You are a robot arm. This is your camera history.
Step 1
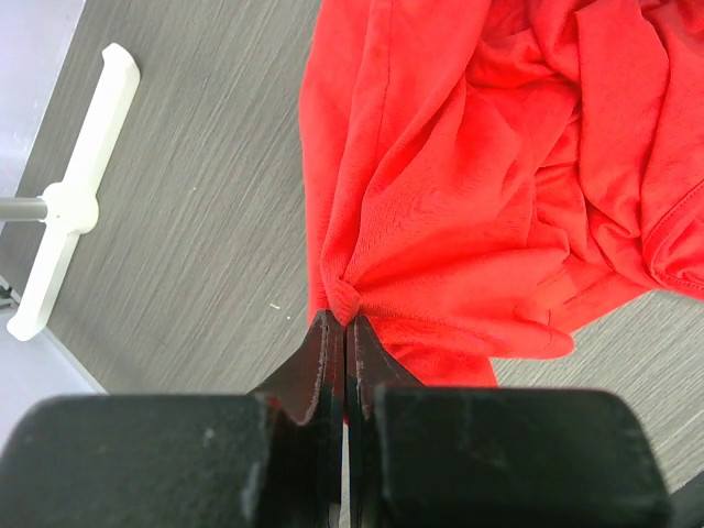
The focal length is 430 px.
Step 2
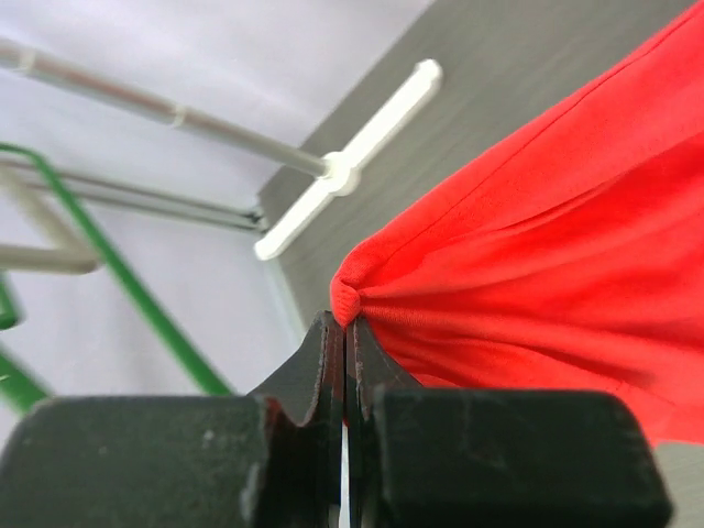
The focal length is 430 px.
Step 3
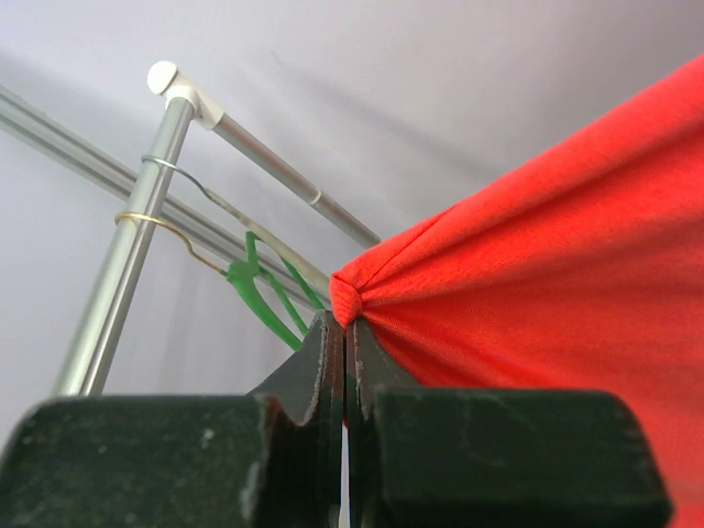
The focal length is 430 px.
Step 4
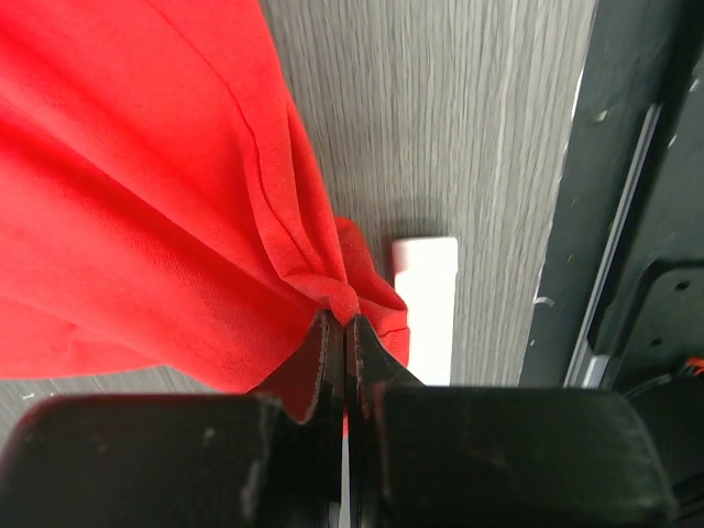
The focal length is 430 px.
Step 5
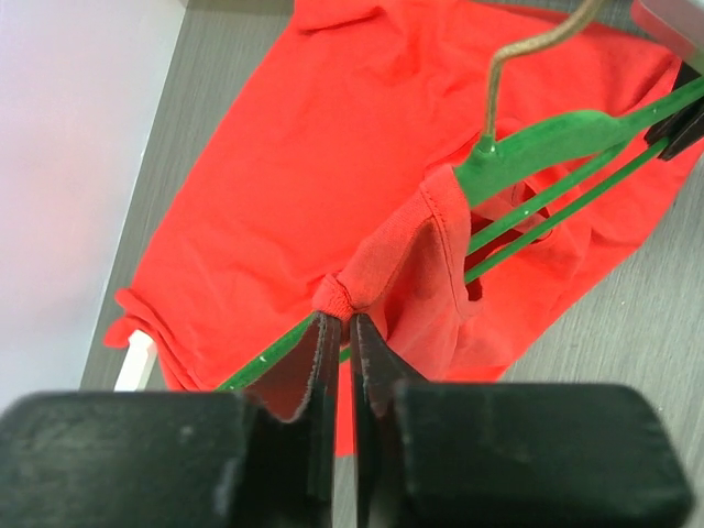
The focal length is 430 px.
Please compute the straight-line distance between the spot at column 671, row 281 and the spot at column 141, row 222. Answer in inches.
around 23.7 inches

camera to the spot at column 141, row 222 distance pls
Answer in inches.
around 22.7 inches

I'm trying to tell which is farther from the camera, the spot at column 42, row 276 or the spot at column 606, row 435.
the spot at column 42, row 276

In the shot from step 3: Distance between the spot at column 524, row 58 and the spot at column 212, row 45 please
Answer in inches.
around 14.1 inches

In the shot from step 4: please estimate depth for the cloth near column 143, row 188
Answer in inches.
around 6.5 inches

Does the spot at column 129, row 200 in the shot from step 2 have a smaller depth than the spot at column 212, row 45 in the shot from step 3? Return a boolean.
false

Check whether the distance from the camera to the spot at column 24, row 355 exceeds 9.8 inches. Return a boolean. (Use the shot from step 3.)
true

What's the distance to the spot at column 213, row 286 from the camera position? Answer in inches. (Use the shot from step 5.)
around 20.6 inches

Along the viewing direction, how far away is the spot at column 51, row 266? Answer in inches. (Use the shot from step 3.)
around 17.9 inches

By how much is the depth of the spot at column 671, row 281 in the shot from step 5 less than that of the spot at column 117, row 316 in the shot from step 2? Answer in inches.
5.5 inches

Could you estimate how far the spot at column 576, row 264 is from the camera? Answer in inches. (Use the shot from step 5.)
around 14.1 inches

